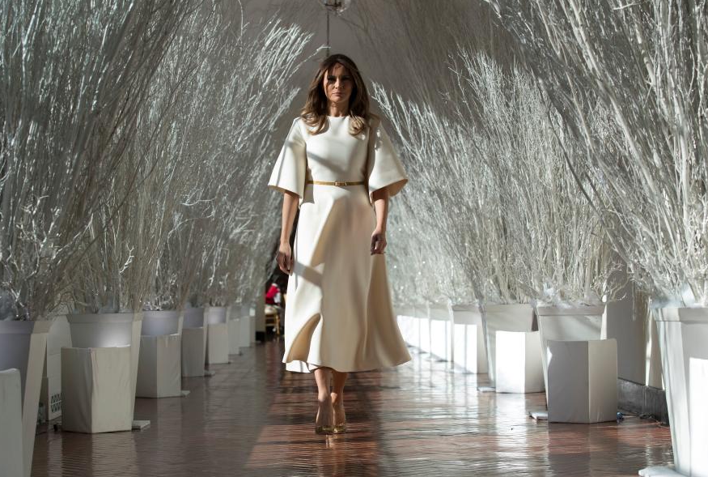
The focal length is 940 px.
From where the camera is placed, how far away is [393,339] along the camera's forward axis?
13.6 ft

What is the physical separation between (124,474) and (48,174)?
39.1 inches

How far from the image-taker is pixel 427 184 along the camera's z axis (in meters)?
6.35

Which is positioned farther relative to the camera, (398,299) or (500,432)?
(398,299)

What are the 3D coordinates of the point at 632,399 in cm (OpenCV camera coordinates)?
(142, 82, 481)

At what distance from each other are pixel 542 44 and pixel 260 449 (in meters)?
1.77

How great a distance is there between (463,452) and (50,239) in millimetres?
1614

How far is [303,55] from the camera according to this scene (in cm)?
1053

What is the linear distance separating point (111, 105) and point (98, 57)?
0.52 ft

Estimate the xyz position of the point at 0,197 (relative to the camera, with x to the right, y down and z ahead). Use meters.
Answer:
(-1.04, -0.12, 2.77)

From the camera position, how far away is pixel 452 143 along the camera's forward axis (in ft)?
19.2

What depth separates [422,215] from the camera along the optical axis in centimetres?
804

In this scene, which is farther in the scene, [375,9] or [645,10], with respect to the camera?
[375,9]

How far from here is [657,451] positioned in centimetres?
338

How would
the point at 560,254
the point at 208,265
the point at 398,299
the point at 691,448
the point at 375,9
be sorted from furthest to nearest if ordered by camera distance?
the point at 398,299 > the point at 208,265 > the point at 375,9 > the point at 560,254 > the point at 691,448

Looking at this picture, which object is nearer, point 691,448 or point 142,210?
point 691,448

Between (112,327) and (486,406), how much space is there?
1958 mm

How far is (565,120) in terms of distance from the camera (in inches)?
120

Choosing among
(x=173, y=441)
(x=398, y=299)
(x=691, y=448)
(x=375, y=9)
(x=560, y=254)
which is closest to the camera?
(x=691, y=448)

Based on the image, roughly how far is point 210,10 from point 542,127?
2025 millimetres

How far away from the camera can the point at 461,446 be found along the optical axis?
3.52 meters

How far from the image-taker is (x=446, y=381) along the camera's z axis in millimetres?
6800

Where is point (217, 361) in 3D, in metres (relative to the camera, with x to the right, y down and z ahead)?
(-1.32, 1.18, 9.07)
